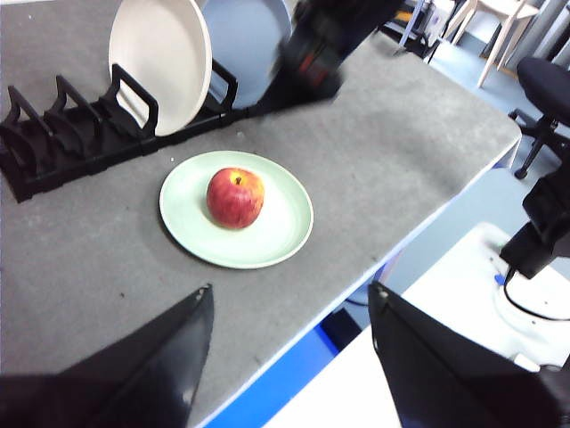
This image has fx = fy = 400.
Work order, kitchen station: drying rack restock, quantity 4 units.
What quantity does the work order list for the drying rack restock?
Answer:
The work order lists 4 units.
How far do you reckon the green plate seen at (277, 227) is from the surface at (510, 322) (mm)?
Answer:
337 mm
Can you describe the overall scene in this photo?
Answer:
A grey tabletop holds a pale green plate with a red apple on it, next to a black rack with more plates standing upright. Dark, blurry gripper parts show at the bottom and upper part of the view. Beyond the table edge there are a blue strip, a white surface and some furniture in the background.
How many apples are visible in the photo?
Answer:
There is one apple.
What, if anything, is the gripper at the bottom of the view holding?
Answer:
Nothing; it's empty.
